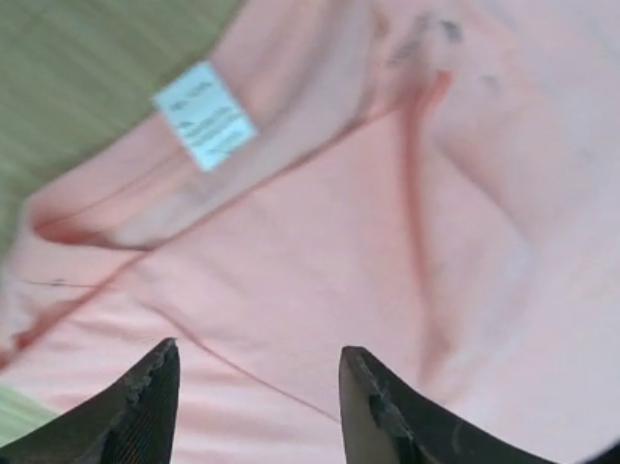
Should someone behind the camera, looking the same way, grab the pink cloth located at (495, 185) with their right or left hand if they want to reach across their body?
left
Should the operator aim the camera further right or left to frame the pink cloth located at (495, 185) in the middle?
right
